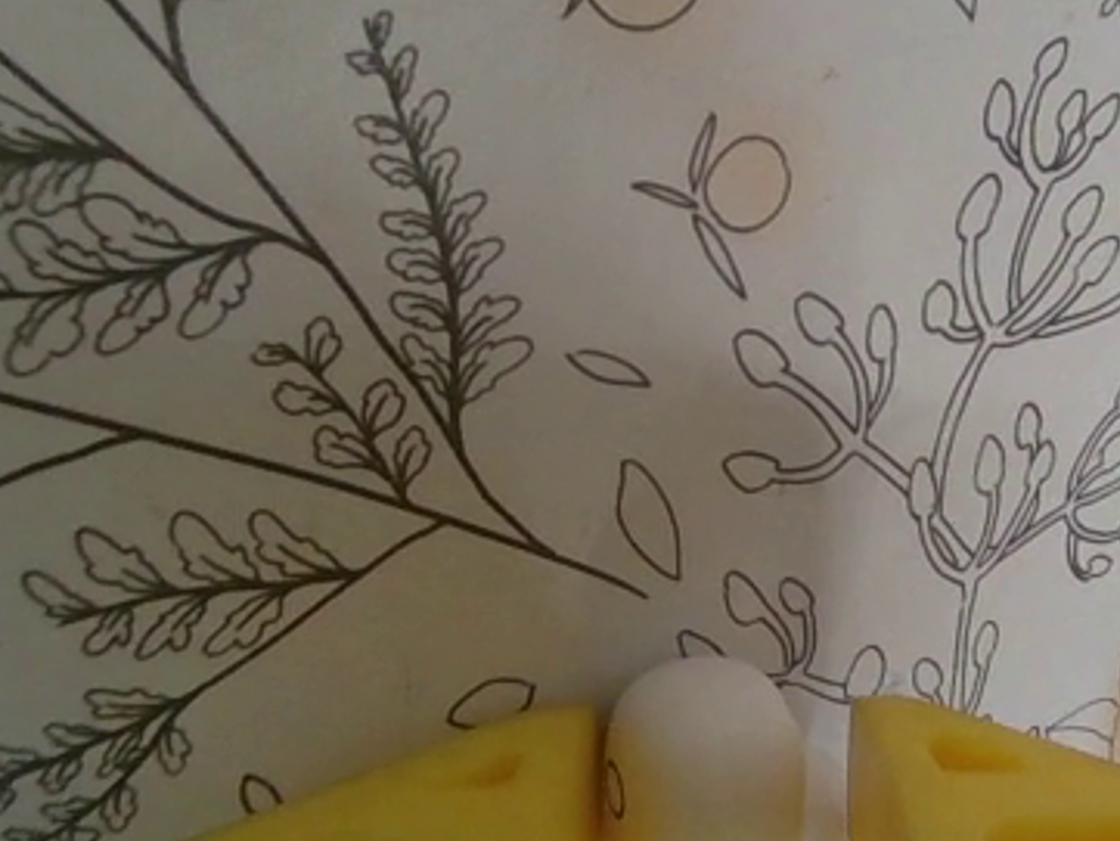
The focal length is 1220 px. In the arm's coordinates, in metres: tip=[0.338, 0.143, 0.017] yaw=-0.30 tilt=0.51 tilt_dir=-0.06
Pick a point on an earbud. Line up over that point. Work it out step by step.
Earbud: at (705, 802)
Going straight down, the gripper lands at: (728, 761)
Offset right in the picture ≈ -0.004 m
Offset up in the picture ≈ 0.000 m
Picture right, in the arm's axes = (cos(yaw), sin(yaw)) = (cos(-0.30), sin(-0.30)) = (0.955, -0.296)
Picture up, in the arm's axes = (-sin(yaw), cos(yaw)) = (0.296, 0.955)
Move = offset right × picture right + offset up × picture up = -0.004 × (0.955, -0.296) + 0.000 × (0.296, 0.955) = (-0.004, 0.001) m
Target = tip + move = (0.338, 0.143) + (-0.004, 0.001) = (0.334, 0.144) m
Length of the move = √((-0.004)² + 0.001²) = 0.004 m
Lined up to begin with (within 0.02 m)? 0.004 < 0.02, so yes
